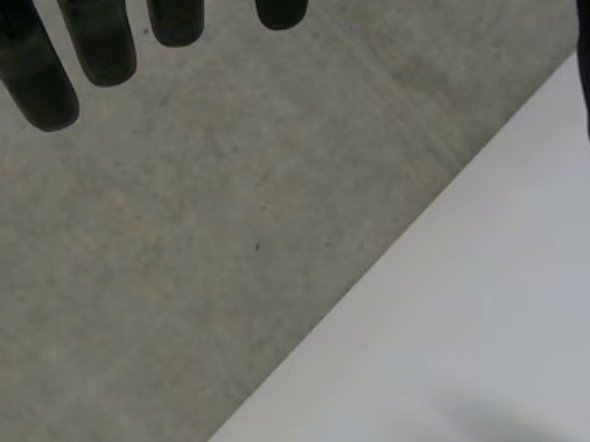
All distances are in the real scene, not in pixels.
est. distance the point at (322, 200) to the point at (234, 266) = 0.110 m.
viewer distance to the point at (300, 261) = 0.655 m.
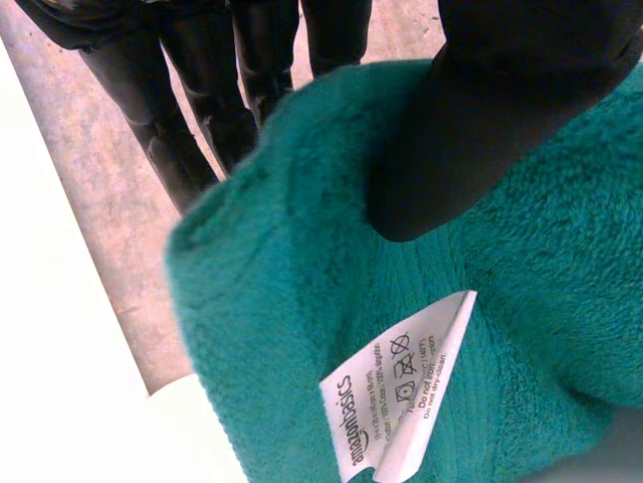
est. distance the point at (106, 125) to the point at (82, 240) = 0.184 m.
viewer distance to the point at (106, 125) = 0.606 m.
